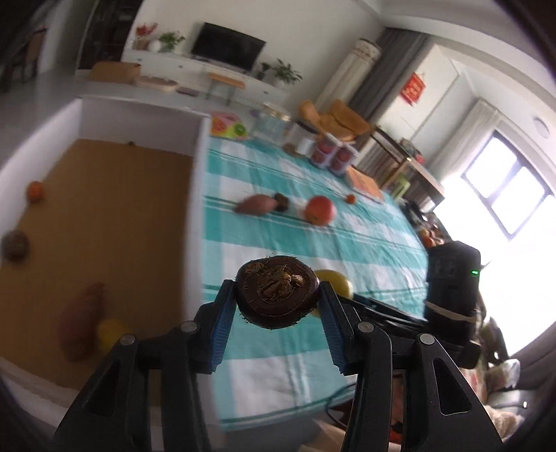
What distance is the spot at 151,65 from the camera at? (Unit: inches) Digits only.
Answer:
66.9
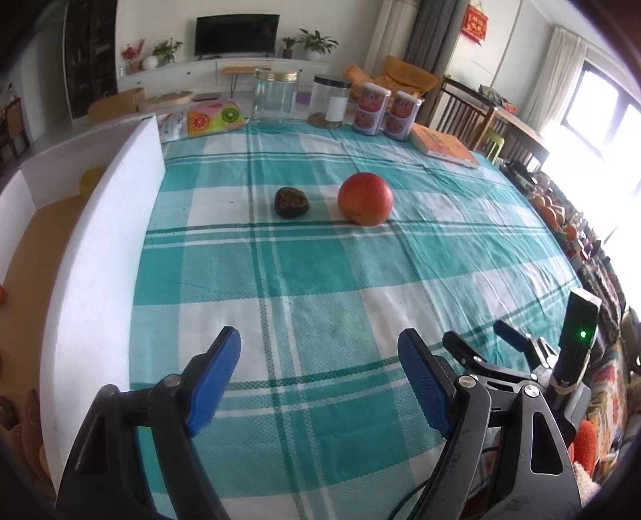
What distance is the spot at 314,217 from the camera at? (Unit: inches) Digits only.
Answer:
11.8
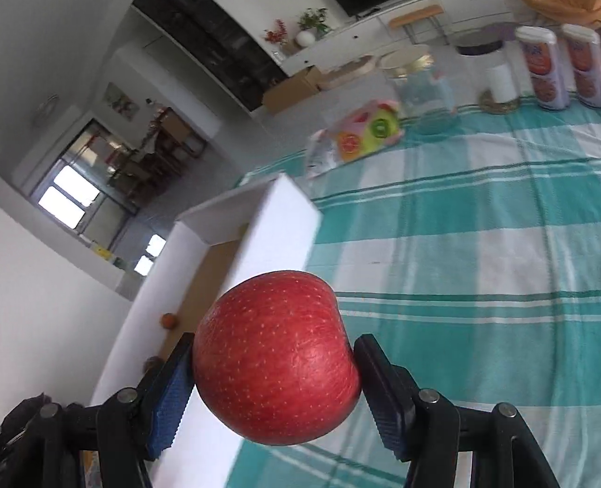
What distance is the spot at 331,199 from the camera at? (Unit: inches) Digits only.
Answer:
17.8
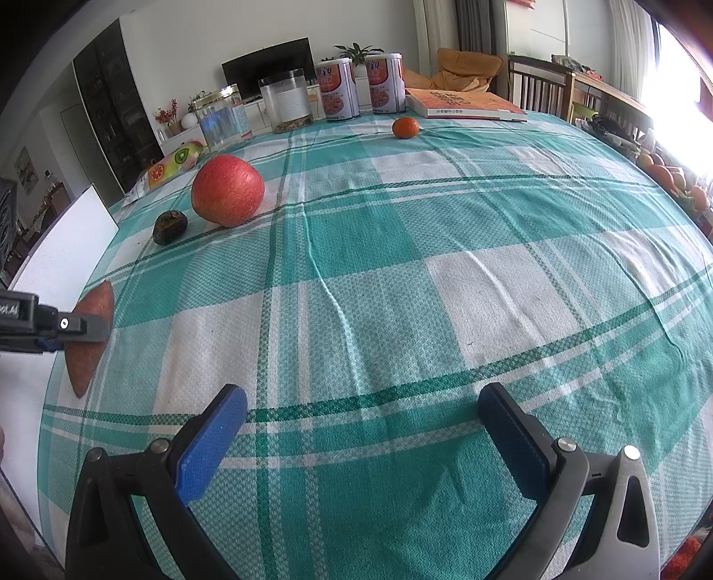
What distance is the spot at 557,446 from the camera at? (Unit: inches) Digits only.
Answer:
2.3
